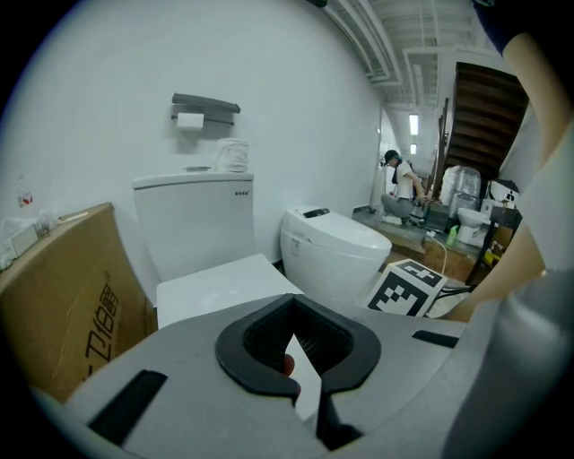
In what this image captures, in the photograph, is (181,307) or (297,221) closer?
(181,307)

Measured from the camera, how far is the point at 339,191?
4.678 feet

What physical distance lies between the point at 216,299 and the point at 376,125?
3.021 m

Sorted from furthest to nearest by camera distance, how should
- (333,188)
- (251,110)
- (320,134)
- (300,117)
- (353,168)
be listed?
(353,168) > (333,188) > (320,134) > (300,117) > (251,110)

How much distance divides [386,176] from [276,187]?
11.175ft

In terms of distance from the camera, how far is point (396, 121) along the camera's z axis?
2.731 m

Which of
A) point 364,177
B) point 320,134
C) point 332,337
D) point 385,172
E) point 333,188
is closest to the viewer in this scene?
point 332,337

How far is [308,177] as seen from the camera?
101.0 centimetres

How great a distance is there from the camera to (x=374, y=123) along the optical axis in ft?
5.671

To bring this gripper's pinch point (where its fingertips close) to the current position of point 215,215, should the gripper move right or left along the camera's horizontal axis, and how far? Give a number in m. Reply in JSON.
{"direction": "left", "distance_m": 0.235}

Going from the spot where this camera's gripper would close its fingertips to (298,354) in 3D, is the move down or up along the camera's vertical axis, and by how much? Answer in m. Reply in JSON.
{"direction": "down", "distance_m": 0.242}

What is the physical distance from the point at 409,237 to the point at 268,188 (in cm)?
168.3

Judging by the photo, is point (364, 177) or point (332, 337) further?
point (364, 177)

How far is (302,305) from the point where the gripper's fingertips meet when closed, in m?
0.018

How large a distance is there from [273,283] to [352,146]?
1680mm

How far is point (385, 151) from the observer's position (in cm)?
244.1

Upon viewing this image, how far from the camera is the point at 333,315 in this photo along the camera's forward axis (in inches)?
2.92

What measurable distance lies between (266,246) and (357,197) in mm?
1588

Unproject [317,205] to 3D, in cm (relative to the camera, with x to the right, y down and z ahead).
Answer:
(24.0, -20.5, 120.3)

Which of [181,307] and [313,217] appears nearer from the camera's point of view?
[181,307]

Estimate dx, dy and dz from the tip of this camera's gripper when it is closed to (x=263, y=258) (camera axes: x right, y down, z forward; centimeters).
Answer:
(-10.4, 5.4, 35.8)

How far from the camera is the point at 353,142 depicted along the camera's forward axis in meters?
1.371

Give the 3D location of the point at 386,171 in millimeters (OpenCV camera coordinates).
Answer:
(2349, -1399, 2792)

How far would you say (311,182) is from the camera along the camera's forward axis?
41.59 inches

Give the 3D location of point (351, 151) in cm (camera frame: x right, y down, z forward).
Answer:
(70.2, -88.9, 137.7)

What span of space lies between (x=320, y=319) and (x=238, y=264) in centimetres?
39.3

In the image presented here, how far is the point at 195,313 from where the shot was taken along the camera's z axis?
0.796 feet
